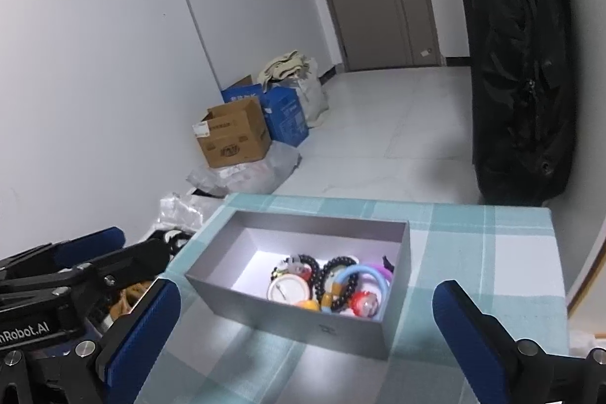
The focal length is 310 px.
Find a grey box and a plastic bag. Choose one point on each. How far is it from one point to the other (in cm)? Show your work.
Grey box: at (230, 275), depth ≈ 31.1 cm
Plastic bag: at (260, 177), depth ≈ 117.8 cm
Gap in the image plane ≈ 18.0 cm
Depth gap = 117.8 - 31.1 = 86.7 cm
Total distance = √(gap in the image plane² + depth gap²) = √(18.0² + 86.7²) = 88.5 cm
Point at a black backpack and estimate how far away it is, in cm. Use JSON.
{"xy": [520, 39], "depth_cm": 26.8}
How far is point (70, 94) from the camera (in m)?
0.764
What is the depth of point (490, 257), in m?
0.248
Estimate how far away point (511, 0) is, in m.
0.252
